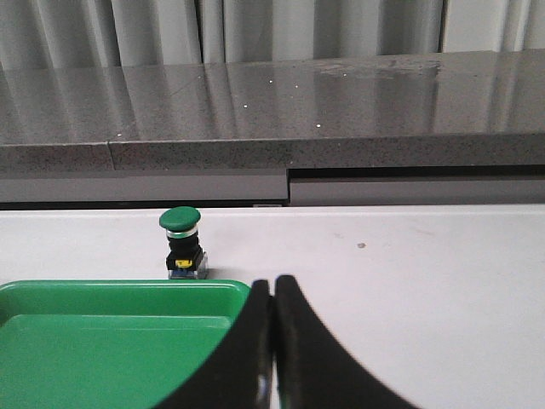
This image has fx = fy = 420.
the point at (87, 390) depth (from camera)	31.4 centimeters
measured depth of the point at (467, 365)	31.8 centimeters
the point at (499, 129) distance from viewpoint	49.7 centimeters
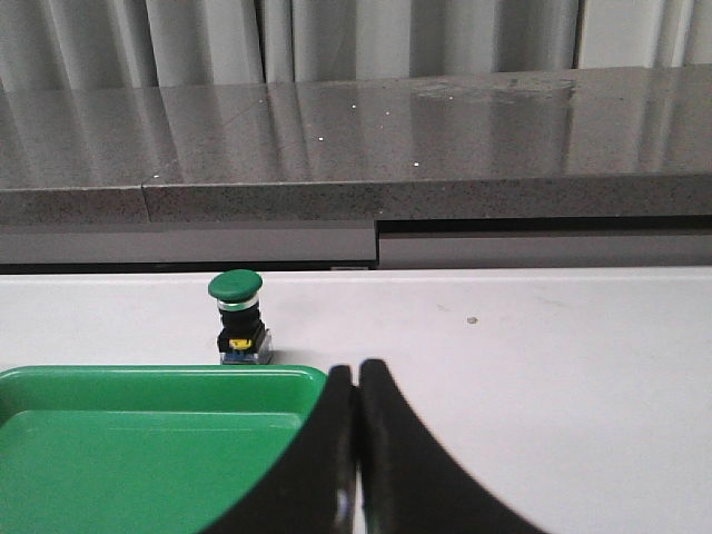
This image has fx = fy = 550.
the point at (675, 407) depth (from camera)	36.6 centimeters
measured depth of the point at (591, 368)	40.6 centimeters
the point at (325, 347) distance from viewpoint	44.6 centimeters
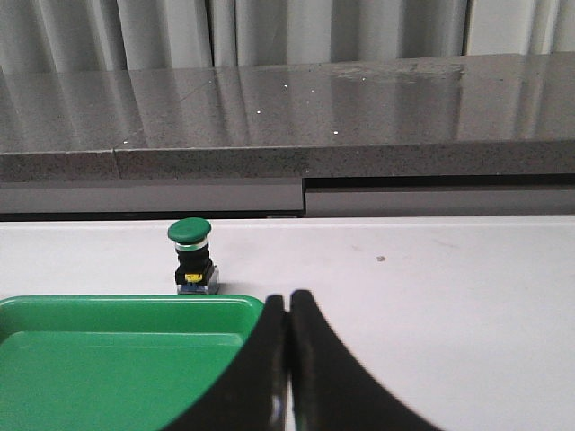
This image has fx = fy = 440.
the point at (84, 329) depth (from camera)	38.8 centimeters
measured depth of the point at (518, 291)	41.0 centimeters
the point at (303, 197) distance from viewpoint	55.7 centimeters
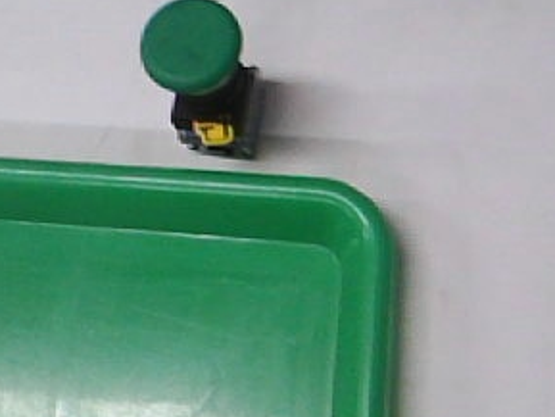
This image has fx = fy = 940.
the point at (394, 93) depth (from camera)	40.7 centimeters
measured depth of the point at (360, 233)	36.4 centimeters
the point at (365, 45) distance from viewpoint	41.6 centimeters
